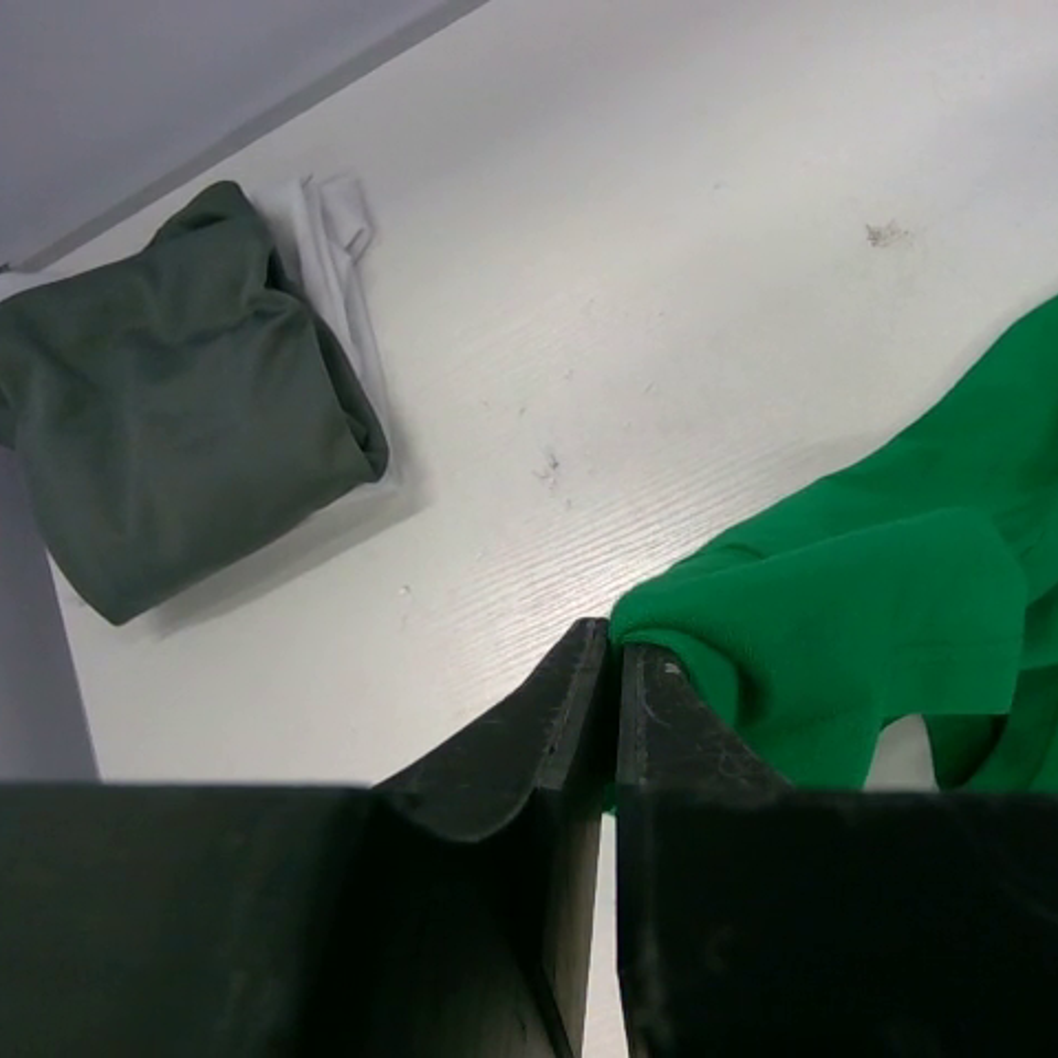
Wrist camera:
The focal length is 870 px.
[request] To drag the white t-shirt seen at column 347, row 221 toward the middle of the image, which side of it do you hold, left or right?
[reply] Right.
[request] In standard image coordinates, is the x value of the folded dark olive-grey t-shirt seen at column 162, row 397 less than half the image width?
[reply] Yes.
